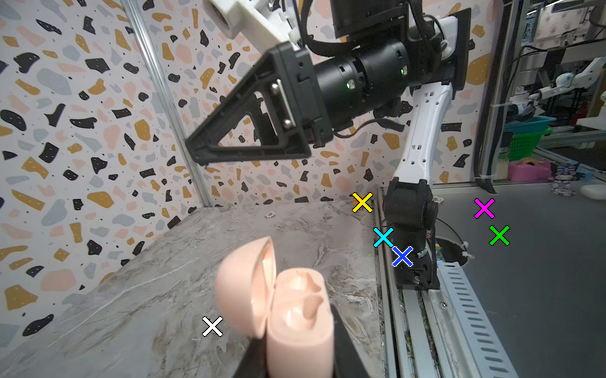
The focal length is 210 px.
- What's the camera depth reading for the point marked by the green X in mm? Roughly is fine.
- 451 millimeters
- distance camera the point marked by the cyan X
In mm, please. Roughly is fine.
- 520 millimeters
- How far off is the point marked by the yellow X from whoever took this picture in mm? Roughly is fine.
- 651 millimeters
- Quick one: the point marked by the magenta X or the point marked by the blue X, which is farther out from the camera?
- the point marked by the magenta X
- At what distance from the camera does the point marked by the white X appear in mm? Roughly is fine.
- 393 millimeters
